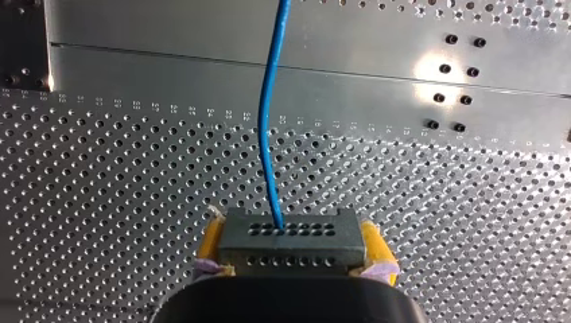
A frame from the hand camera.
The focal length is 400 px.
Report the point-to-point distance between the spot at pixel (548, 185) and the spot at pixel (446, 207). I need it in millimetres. 120 millimetres
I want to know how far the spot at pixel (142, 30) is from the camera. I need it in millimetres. Maybe 419 millimetres.
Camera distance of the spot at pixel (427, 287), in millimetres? 516 millimetres from the camera.
